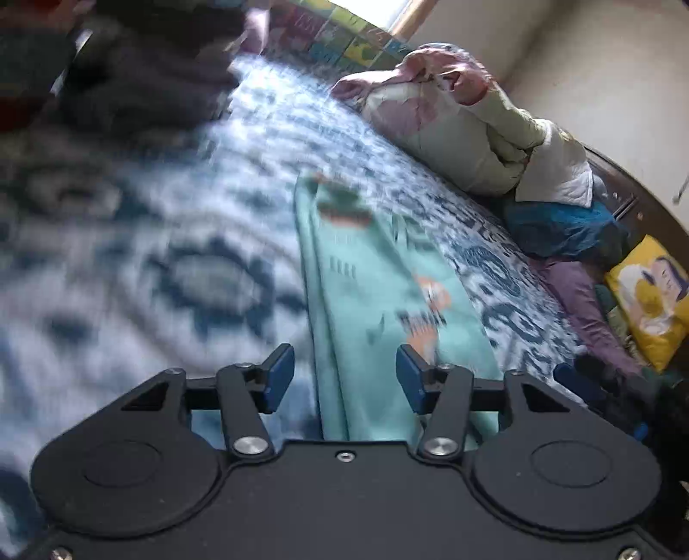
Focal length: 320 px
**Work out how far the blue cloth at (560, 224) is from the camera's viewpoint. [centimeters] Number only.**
85.1

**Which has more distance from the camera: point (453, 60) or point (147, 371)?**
point (453, 60)

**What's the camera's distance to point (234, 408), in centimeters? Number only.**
7.4

